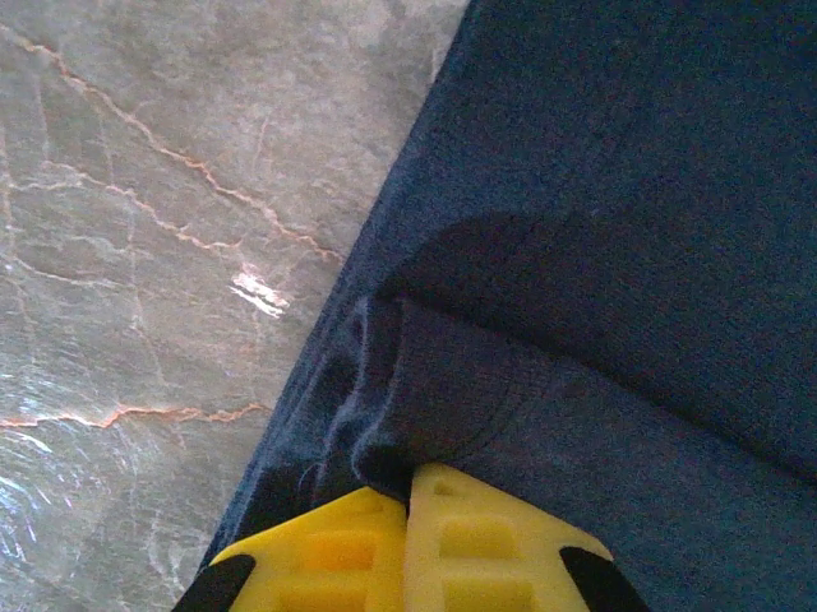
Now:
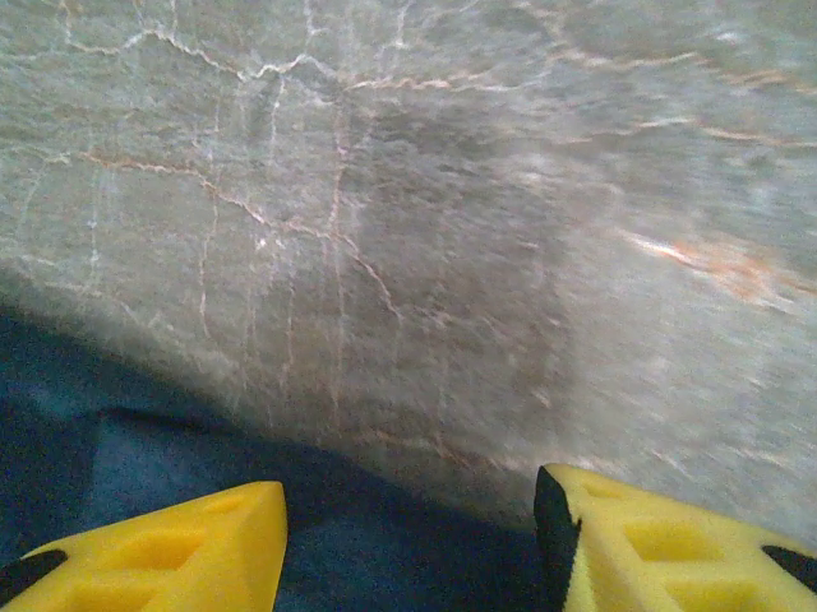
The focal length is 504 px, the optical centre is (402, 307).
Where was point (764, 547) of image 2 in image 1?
on the gripper
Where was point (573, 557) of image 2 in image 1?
on the gripper
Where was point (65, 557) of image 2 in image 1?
on the gripper
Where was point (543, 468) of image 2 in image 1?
on the gripper
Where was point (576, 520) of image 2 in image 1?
on the gripper
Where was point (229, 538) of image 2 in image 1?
on the gripper
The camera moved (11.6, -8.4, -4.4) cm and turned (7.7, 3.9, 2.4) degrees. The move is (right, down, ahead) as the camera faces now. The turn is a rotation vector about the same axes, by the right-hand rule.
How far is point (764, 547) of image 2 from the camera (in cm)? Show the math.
In image 1: it moves with the camera, so can't triangulate
Depth by eye ≈ 6.2 cm
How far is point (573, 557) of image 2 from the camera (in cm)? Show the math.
In image 1: it moves with the camera, so can't triangulate
Depth by eye ≈ 7.4 cm
